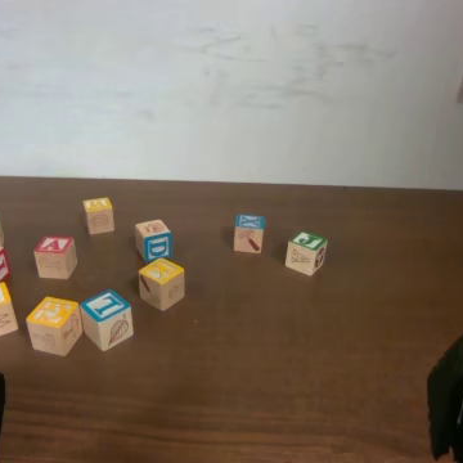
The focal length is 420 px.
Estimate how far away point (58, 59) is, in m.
0.559
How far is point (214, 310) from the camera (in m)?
0.381
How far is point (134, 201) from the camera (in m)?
0.576
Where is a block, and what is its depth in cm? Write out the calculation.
Position in the image: (54, 319)
Endpoints: (27, 320), (81, 331)
Size in the image = √((81 - 27)² + (331 - 320)²) = 55 px
Physical size ≈ 4.2 cm
Depth = focal length · physical size / size in the image = 420 · 4.2 / 55 = 32.1 cm
